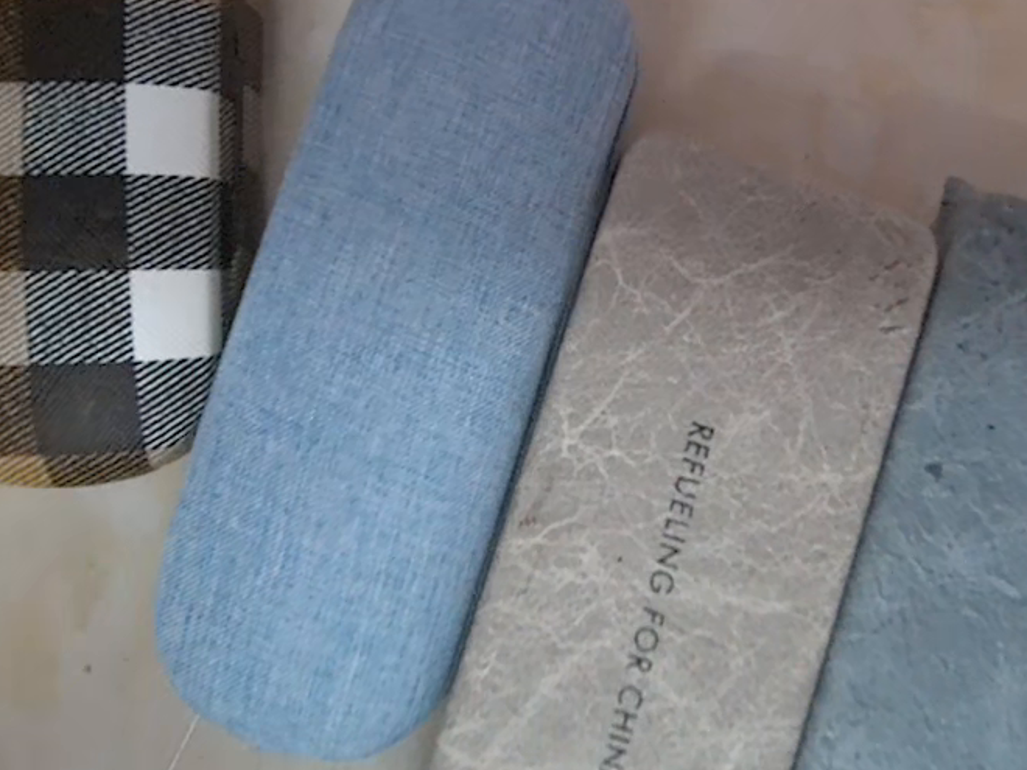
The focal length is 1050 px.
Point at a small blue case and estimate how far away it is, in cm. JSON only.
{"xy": [445, 182], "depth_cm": 20.6}
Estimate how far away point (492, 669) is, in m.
0.202
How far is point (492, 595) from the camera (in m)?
0.203
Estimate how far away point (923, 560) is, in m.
0.206
